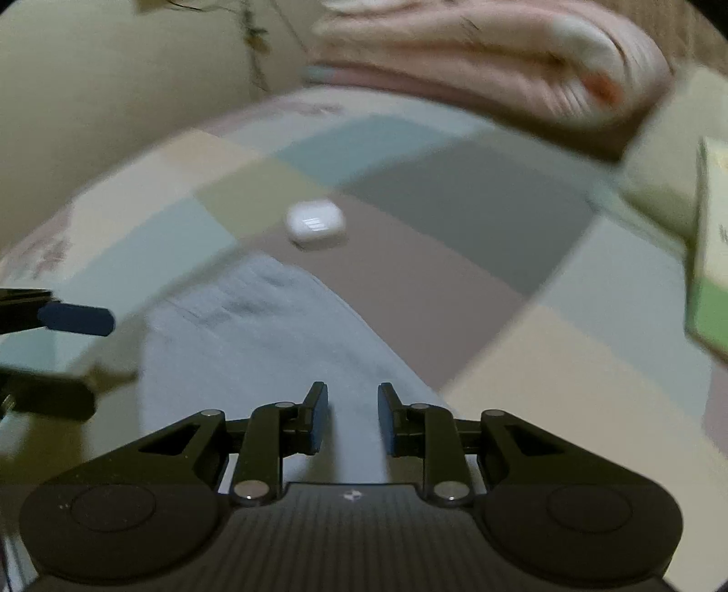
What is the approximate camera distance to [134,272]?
299 millimetres

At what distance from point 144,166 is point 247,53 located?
0.992 metres

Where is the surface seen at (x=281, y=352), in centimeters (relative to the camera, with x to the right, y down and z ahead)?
(-4.2, 2.3, 19.1)

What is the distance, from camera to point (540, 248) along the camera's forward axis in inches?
10.00

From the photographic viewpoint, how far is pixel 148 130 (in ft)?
3.398

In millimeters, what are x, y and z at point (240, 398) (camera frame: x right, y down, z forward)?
(-61, 46, 172)

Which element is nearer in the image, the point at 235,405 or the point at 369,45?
the point at 235,405

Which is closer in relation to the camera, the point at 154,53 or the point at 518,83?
the point at 518,83

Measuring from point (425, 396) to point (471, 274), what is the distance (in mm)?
108

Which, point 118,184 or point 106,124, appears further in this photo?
point 106,124

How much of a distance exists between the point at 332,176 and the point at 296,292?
7.82 inches

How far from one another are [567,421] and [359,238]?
8.39 inches

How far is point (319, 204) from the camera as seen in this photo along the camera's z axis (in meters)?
0.305

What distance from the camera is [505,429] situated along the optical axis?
3.10 inches

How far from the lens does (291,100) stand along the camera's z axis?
0.714 m

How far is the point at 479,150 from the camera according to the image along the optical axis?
1.295ft

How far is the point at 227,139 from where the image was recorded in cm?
55.7
